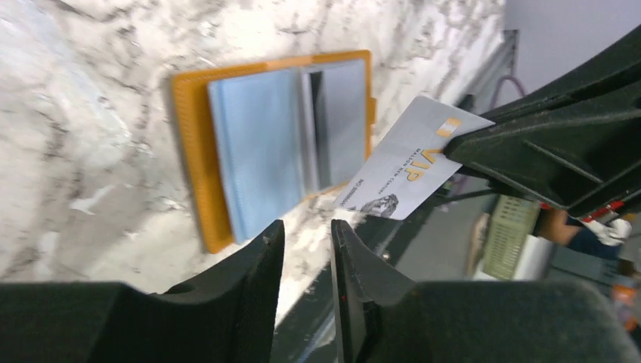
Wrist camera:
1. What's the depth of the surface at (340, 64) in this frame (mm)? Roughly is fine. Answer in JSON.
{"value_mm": 230}
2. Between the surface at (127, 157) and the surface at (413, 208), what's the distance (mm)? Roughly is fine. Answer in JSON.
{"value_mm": 162}
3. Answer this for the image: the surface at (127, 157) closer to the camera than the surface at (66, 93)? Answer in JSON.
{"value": false}
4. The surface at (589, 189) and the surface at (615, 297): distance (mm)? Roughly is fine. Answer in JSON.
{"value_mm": 2551}
